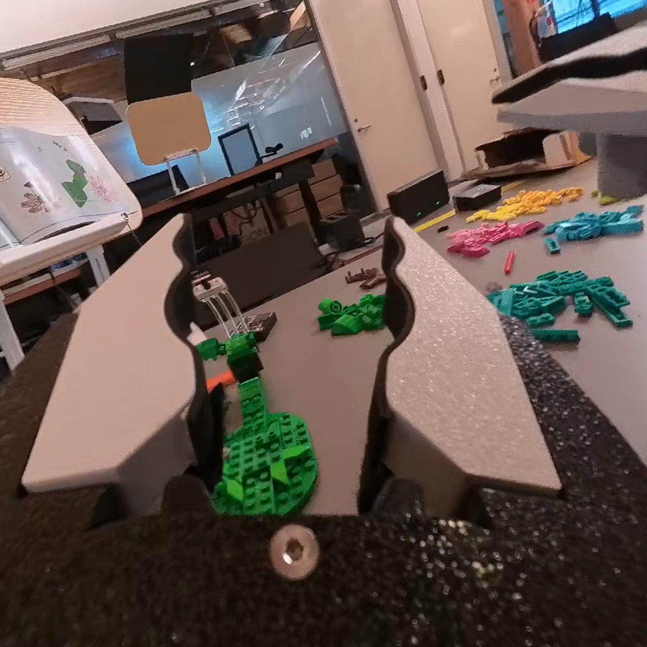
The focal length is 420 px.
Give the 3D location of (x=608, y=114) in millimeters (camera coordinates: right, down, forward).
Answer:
(110, -84, 163)

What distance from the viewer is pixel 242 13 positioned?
3.466 meters

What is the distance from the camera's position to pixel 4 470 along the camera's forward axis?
62mm

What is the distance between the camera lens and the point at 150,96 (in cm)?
142.3

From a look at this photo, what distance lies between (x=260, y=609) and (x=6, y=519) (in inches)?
1.43

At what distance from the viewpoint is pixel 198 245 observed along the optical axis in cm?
252.8

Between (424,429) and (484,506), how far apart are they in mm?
13

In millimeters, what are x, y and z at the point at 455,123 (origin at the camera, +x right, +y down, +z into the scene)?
(1458, -2330, 4619)

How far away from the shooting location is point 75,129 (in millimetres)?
506

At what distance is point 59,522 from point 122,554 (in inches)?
0.50

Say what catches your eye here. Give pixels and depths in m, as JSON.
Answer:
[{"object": "green lily-pad build", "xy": [266, 458], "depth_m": 0.246}]

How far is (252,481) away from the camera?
0.234 metres

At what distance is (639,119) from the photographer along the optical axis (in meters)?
0.161

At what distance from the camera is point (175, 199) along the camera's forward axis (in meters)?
1.584
